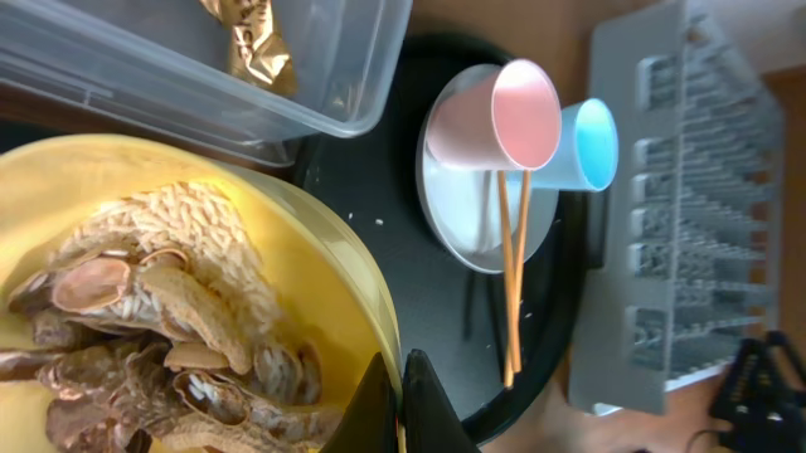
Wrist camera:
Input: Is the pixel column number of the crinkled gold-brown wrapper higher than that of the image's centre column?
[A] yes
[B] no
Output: B
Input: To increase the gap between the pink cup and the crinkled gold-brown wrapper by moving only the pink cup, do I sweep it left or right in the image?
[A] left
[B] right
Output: B
